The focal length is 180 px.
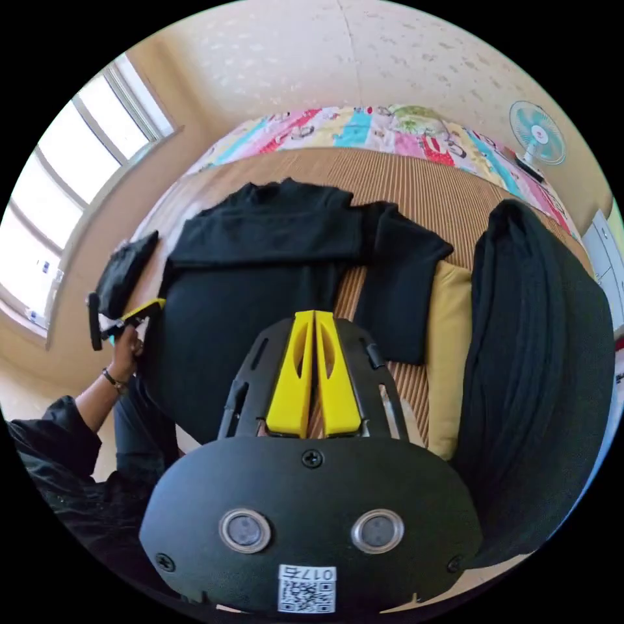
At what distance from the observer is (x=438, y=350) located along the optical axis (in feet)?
0.690

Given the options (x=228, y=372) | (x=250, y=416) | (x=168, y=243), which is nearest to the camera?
(x=250, y=416)

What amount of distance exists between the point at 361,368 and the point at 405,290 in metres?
0.227

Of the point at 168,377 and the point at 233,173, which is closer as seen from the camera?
the point at 168,377

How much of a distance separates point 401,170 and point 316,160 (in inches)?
11.05

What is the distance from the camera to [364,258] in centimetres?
30.7

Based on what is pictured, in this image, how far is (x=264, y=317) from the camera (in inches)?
12.49

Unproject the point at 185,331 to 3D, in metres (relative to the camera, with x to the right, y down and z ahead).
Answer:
(-0.282, 0.029, 0.353)

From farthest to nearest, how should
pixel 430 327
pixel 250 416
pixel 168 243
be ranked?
pixel 168 243, pixel 430 327, pixel 250 416

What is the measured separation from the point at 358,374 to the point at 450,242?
403 mm

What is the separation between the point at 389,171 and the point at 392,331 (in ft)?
1.635

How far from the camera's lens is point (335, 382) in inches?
2.92

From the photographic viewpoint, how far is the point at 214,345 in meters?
0.326

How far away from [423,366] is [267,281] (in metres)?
0.308

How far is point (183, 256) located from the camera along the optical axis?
388mm

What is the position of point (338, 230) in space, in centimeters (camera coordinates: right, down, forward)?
(5.2, -16.5, 31.6)

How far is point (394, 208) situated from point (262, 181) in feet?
1.445

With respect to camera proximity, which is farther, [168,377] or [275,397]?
[168,377]

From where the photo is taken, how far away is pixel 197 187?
616 millimetres

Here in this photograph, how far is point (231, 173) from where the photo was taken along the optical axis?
1.892 ft

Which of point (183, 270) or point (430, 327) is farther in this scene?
point (183, 270)

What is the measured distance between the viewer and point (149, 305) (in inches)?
14.47

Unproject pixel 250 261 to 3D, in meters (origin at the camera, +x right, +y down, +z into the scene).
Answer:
(-0.116, -0.110, 0.329)
